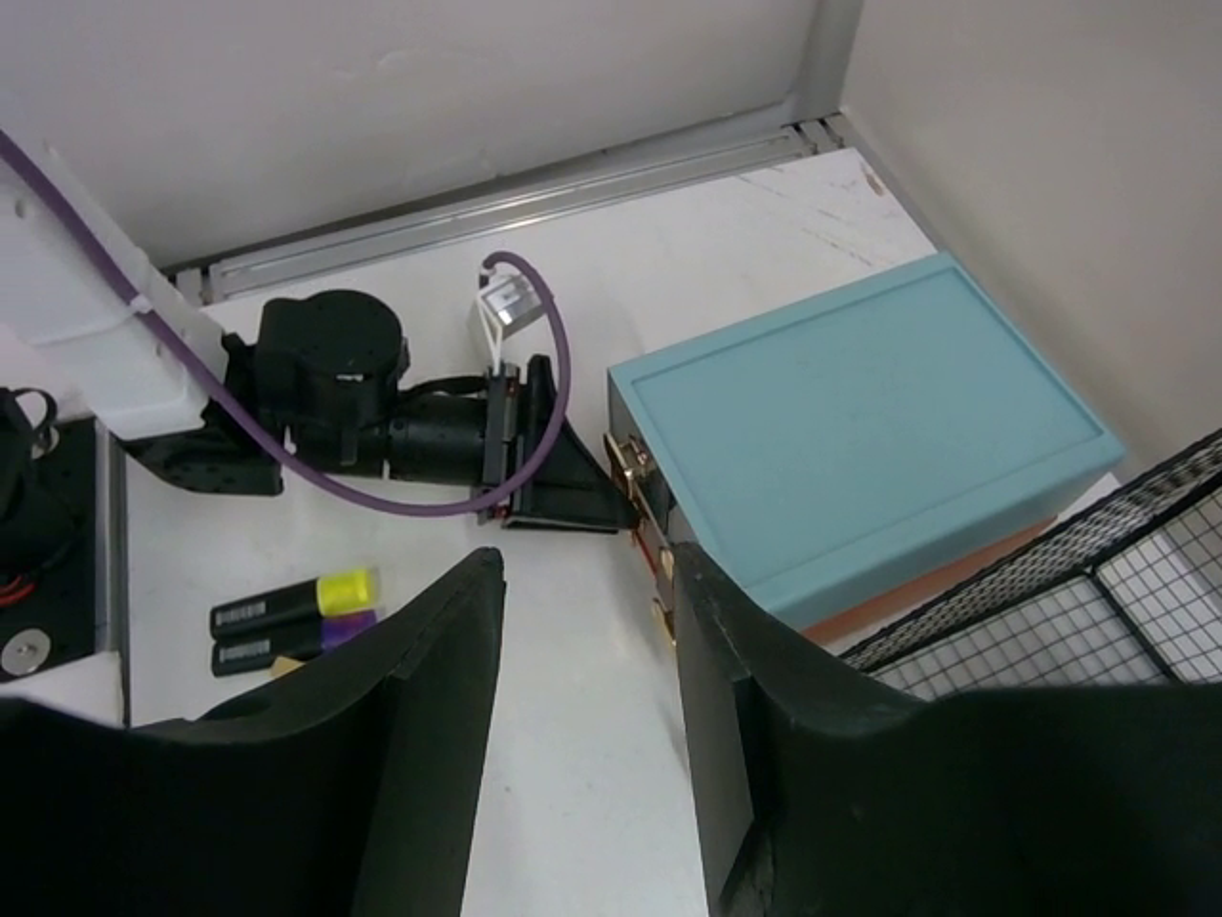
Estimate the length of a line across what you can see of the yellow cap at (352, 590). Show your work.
Physical size ~ 3.8 cm
Endpoints: (318, 599), (377, 585)
Size in the image = sqrt((377 - 318)**2 + (599 - 585)**2) = 61 px
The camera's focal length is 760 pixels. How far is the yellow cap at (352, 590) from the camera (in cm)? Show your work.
Distance from the camera = focal length * physical size / size in the image = 760 * 3.8 / 61 = 47.3 cm
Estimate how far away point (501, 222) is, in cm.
69.8
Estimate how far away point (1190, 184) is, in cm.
45.8
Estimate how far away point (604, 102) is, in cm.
78.5
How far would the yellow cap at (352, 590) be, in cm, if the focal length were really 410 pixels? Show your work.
Distance from the camera = focal length * physical size / size in the image = 410 * 3.8 / 61 = 25.5 cm
